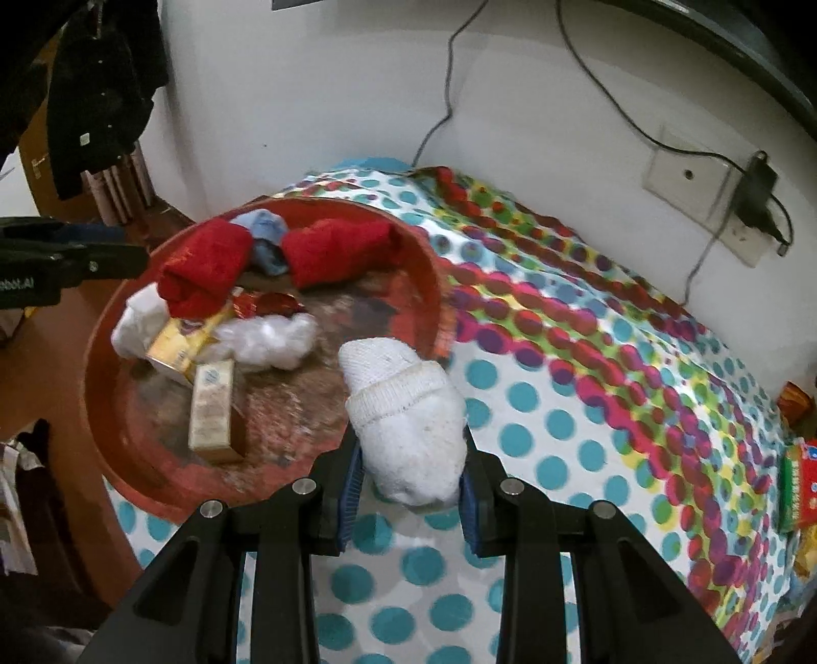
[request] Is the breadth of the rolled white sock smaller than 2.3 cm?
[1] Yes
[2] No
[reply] [2] No
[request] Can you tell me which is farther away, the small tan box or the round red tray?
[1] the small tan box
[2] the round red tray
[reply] [2] the round red tray
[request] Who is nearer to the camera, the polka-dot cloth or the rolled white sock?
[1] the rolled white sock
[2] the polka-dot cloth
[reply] [1] the rolled white sock
